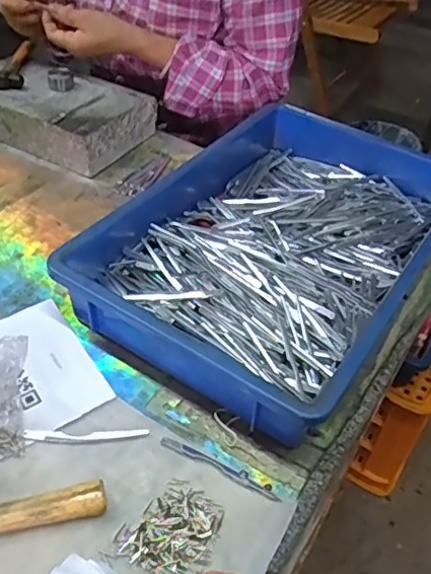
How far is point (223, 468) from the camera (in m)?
0.48
